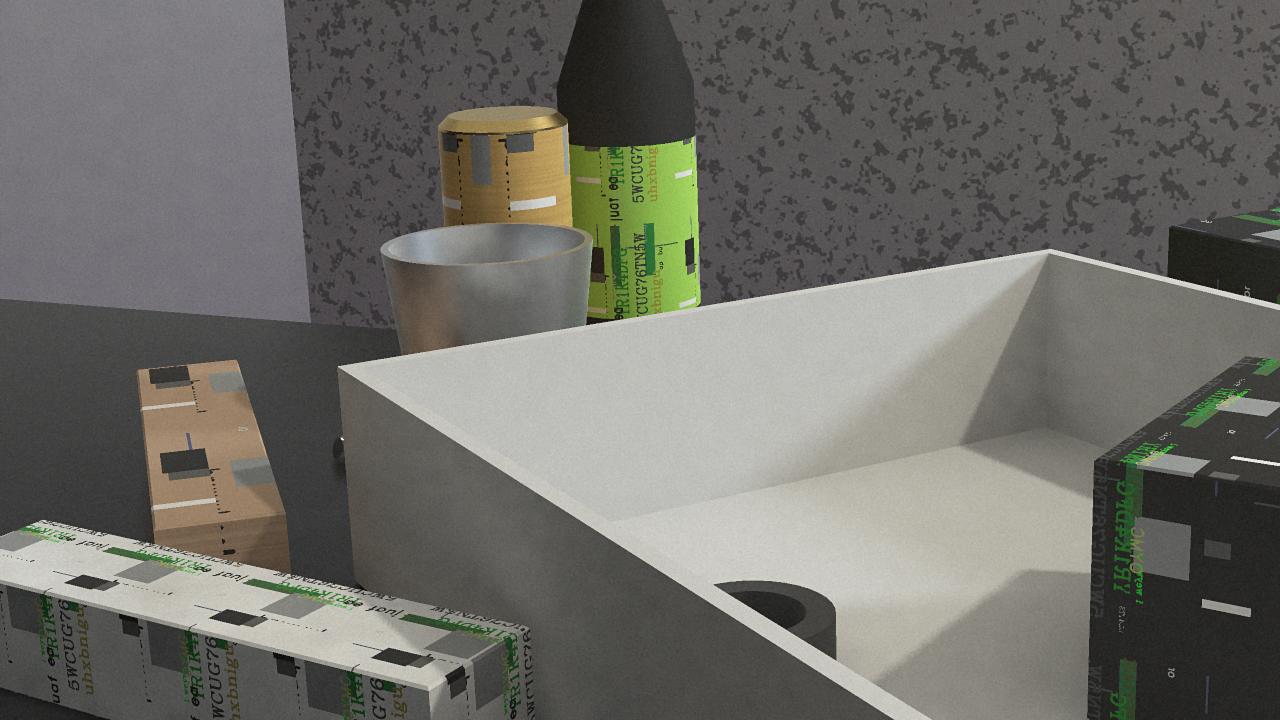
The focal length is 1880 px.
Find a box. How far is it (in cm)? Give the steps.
Position in the image: (210, 466)
Opposite edges: (148, 478), (269, 465)
Apparent span = sqrt((269 - 148)^2 + (478 - 465)^2) = 122 px
True span: about 4.0 cm
Distance = focal length * true span / apparent span = 1880 * 4.0 / 122 = 61.6 cm
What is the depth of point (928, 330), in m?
0.72
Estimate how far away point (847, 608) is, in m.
0.59
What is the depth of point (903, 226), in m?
1.23
